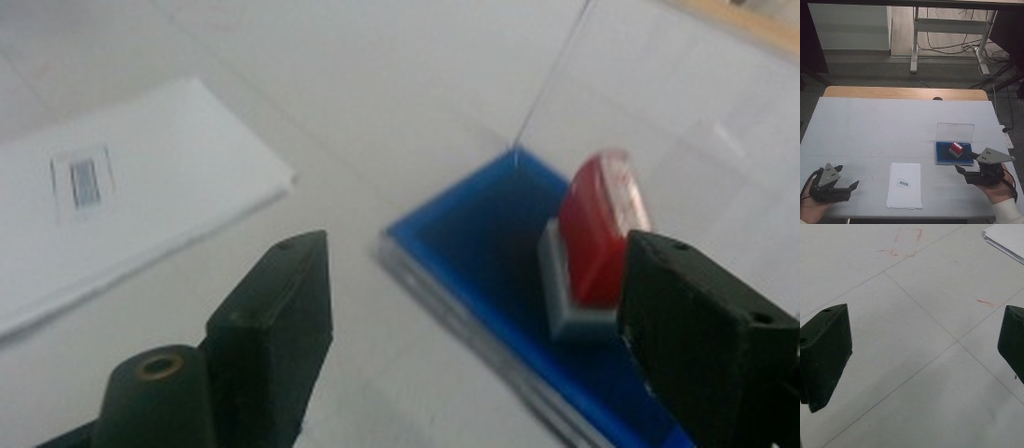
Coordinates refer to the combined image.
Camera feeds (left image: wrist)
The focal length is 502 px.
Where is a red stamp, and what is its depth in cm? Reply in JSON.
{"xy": [600, 228], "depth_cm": 15.0}
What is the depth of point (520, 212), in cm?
21.8
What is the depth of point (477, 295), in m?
0.190
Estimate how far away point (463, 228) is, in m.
0.209
